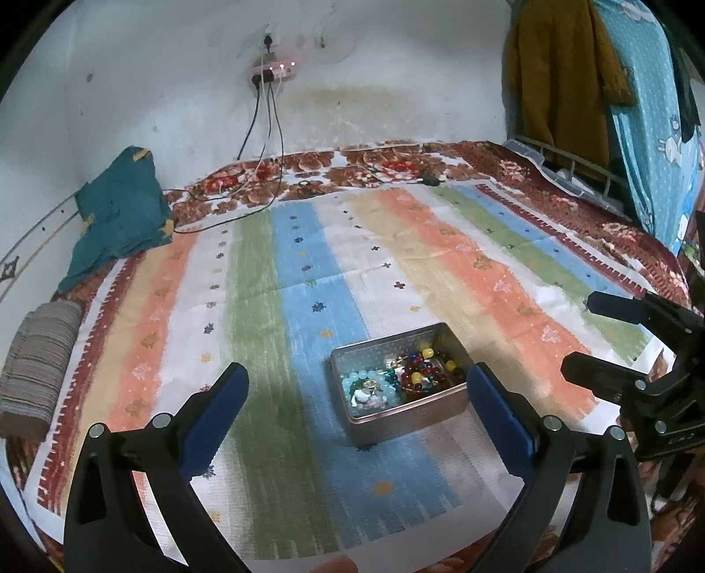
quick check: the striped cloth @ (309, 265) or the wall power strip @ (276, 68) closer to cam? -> striped cloth
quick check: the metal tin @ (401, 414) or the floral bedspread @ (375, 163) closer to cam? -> metal tin
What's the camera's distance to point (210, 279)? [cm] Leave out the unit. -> 49.8
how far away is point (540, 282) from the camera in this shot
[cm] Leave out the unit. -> 46.4
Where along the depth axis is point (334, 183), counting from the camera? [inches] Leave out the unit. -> 34.3
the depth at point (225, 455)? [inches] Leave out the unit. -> 9.4
